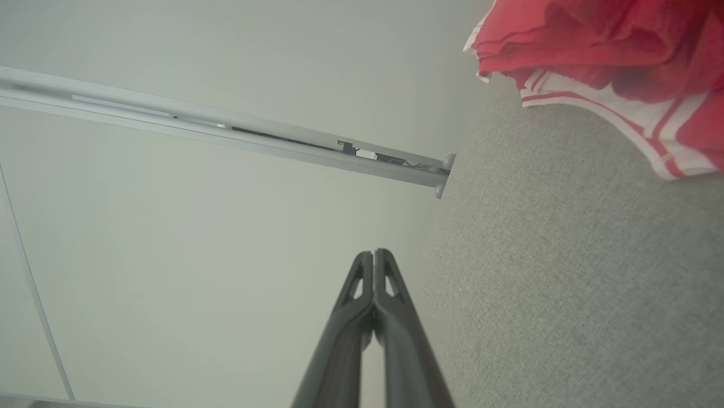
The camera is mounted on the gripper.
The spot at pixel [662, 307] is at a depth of 11.1 centimetres.
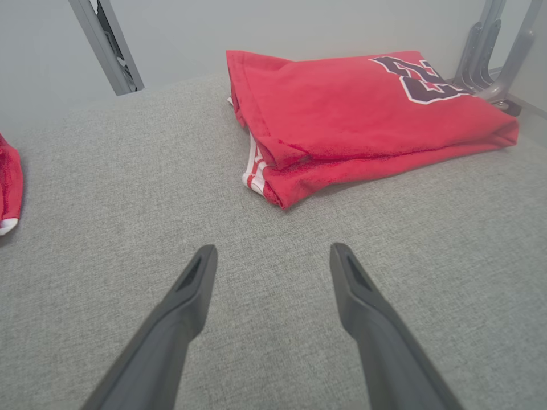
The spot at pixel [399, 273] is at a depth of 15.3 centimetres.
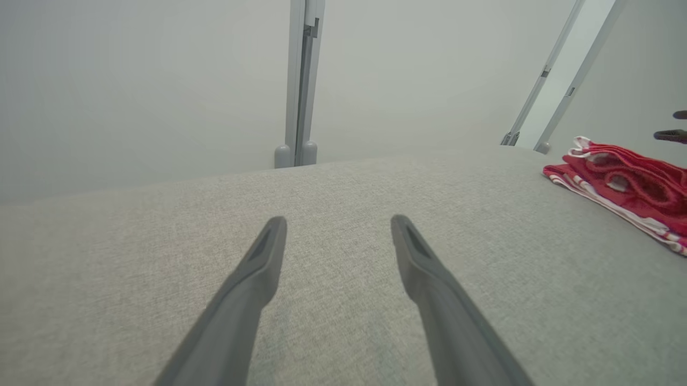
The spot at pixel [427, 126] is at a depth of 85.0 centimetres.
